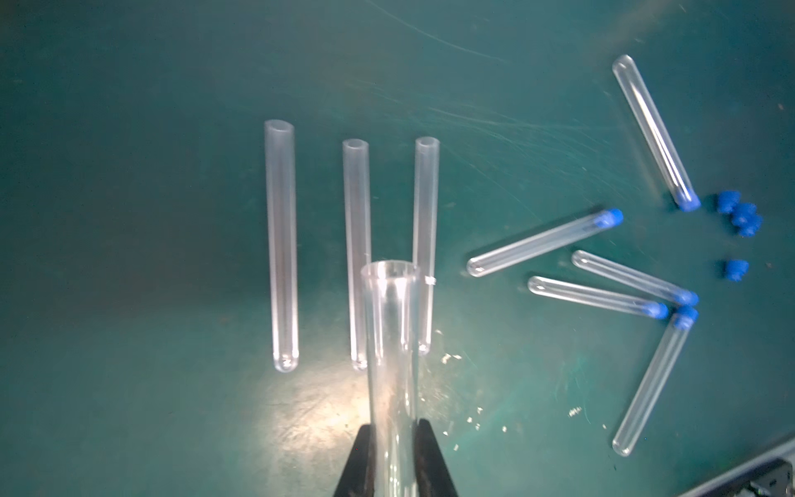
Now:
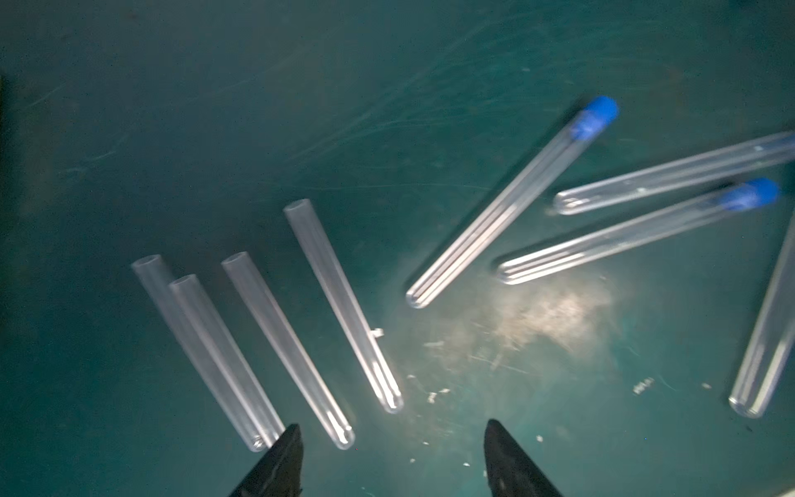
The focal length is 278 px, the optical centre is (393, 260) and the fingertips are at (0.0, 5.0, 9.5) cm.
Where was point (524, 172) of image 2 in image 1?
[563, 226]
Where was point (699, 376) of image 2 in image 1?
[602, 418]
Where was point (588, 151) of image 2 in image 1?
[596, 236]
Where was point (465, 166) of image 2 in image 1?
[534, 199]
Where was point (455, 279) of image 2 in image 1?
[503, 269]
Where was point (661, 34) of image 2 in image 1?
[641, 198]
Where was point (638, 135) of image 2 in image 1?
[617, 244]
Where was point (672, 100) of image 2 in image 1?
[637, 235]
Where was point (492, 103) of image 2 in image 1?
[562, 173]
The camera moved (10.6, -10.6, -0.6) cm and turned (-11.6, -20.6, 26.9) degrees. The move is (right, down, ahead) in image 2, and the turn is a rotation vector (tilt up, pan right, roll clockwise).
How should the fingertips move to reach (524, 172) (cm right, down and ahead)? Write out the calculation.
Same point in image 1: (563, 226)
Lens distortion: small
Corrected for the turn = (563, 226) rotated by (11.6, 20.6, -26.9) degrees = (700, 1)
Parallax in x = 700 - 524 = 176 px
Pixels from centre = 700 - 393 = 307 px
Depth = (focal length * move right - pixels from centre * move ahead) / parallax = (278 * 10.6 - 307 * (-0.6)) / 176 = (2946.8 - (-184.2)) / 176 = 3131 / 176 = 17.8 cm
Right of the camera: about 8.4 cm
Down from the camera: about -5.3 cm
Offset = (right, down, depth) - fingertips = (8.4, -5.3, 17.8) - (0.0, 5.0, 9.5) = (8.4, -10.3, 8.3) cm
If I closed now, would that point be between the fingertips? no
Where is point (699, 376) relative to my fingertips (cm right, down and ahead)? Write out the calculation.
Same point in image 1: (602, 418)
Lens distortion: small
Corrected for the turn = (602, 418) rotated by (11.6, 20.6, -26.9) degrees = (870, 228)
Parallax in x = 870 - 699 = 171 px
Pixels from centre = 870 - 393 = 477 px
Depth = (focal length * move right - pixels from centre * move ahead) / parallax = (278 * 10.6 - 477 * (-0.6)) / 171 = (2946.8 - (-286.2)) / 171 = 3233 / 171 = 18.9 cm
Right of the camera: about 20.9 cm
Down from the camera: about 7.3 cm
Offset = (right, down, depth) - fingertips = (20.9, 7.3, 18.9) - (0.0, 5.0, 9.5) = (20.9, 2.3, 9.4) cm
If I closed now, would that point be between the fingertips? no
